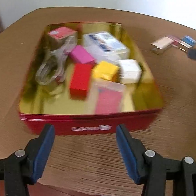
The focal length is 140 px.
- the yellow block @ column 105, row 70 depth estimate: 8 inches
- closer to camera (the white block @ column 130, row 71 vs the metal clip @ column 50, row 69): The white block
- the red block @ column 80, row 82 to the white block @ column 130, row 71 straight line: 3 inches
